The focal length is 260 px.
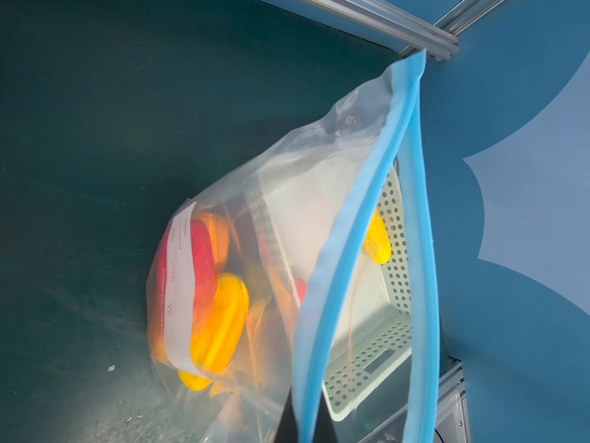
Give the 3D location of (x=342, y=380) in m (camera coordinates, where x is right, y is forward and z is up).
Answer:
(0.074, 0.384, -0.230)

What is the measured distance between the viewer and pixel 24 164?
267 millimetres

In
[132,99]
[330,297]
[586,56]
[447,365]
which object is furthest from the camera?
[447,365]

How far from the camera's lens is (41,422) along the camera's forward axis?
0.825 feet

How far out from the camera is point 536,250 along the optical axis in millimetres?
456

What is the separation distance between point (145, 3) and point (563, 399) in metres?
0.888

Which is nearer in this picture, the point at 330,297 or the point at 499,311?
the point at 330,297

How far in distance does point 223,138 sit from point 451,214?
50.1 centimetres

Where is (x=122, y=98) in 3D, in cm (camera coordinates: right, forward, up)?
(-19.8, 31.4, 13.2)

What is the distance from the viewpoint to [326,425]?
0.225 ft

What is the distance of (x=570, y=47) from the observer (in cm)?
39.9

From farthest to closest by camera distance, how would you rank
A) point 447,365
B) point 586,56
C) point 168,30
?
1. point 447,365
2. point 586,56
3. point 168,30

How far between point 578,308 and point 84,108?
2.526ft

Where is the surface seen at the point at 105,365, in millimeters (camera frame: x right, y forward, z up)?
(-206, 281, -146)

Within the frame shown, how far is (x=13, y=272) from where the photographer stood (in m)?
0.255

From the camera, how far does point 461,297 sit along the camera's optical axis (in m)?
0.571

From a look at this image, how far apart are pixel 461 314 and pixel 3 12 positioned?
32.67 inches

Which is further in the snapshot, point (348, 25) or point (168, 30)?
point (348, 25)

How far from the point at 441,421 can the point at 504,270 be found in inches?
13.25

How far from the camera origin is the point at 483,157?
0.505 m

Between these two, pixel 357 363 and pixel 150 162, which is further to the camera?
pixel 357 363

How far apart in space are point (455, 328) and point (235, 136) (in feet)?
2.035

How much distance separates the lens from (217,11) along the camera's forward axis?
38.2cm
